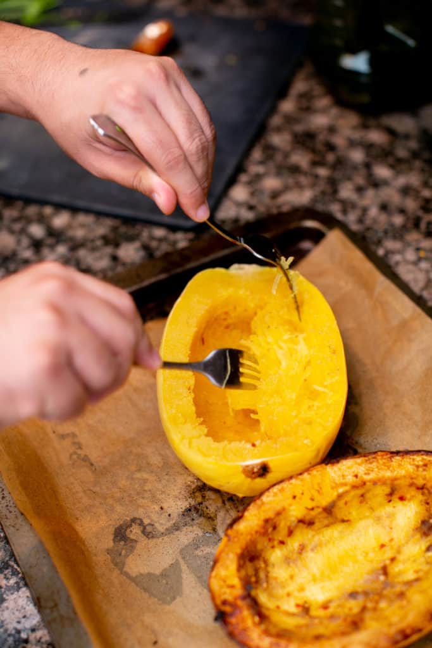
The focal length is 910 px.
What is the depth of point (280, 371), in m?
0.593
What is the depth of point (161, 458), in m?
0.615
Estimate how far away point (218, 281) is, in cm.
63.2
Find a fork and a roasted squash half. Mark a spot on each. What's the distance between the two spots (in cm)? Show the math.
Fork: pixel (246, 241), depth ~ 61.1 cm
Roasted squash half: pixel (281, 393), depth ~ 58.5 cm
Offset in the image plane ~ 10.2 cm
Depth offset = 61.1 - 58.5 = 2.6 cm
Distance = sqrt(offset in the image plane**2 + depth offset**2) = sqrt(10.2**2 + 2.6**2) = 10.5 cm
